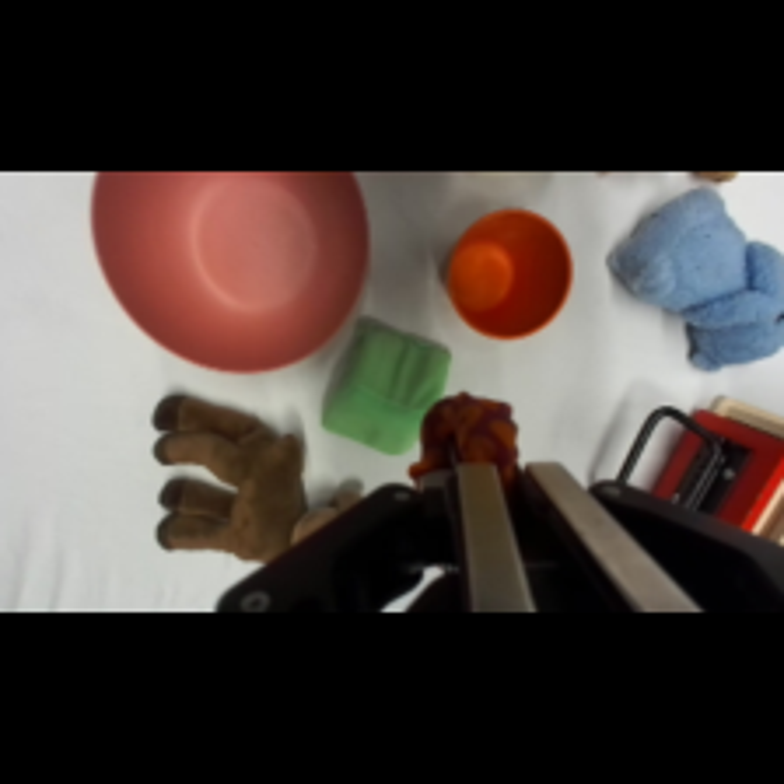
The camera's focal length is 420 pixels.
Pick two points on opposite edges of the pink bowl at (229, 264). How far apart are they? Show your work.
Physical span ≈ 17.0 cm
Edge pixels: (103, 271), (365, 271)
Span in the image = 365 − 103 = 262 px
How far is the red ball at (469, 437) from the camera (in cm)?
14.3
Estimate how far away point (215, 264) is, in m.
0.330
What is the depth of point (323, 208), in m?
0.317
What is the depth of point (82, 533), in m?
0.384
